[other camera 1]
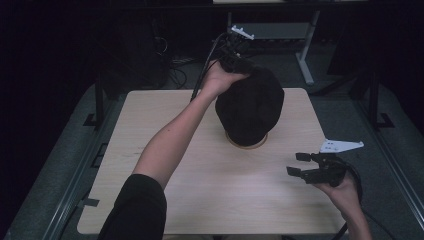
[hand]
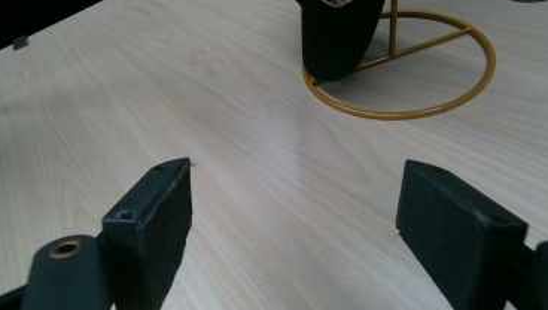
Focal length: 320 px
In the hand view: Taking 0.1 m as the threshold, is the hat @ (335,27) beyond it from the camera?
yes
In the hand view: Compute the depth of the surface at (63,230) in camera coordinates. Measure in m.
roughly 0.236 m
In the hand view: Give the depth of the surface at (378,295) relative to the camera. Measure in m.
roughly 0.168 m
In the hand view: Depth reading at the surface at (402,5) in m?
roughly 0.344 m
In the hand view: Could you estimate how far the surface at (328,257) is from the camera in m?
roughly 0.186 m
